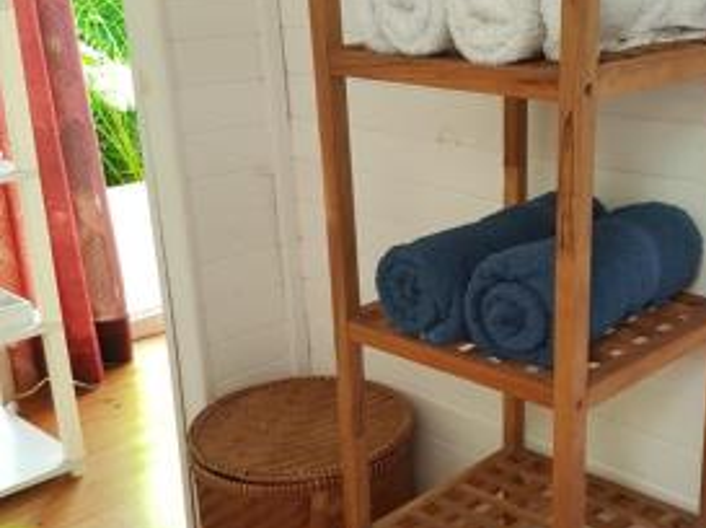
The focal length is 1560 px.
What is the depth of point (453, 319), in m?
1.857
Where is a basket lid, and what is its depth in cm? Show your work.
Pixel: (290, 430)
Edges: (190, 443), (412, 418)
Size in pixels = √((412 − 190)² + (443 − 418)²) = 223 px
Real size ≈ 34.4 cm
Depth = focal length × real size / size in pixels = 1560 × 34.4 / 223 = 240.6 cm
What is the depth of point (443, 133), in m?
2.268
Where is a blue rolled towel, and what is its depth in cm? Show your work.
Pixel: (616, 280)
Edges: (469, 327), (699, 234)
Size in pixels = √((699 − 469)² + (327 − 234)²) = 248 px
Real size ≈ 28.8 cm
Depth = focal length × real size / size in pixels = 1560 × 28.8 / 248 = 181.2 cm
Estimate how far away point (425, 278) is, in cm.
184.9
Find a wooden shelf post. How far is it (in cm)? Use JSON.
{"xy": [340, 244], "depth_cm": 193.7}
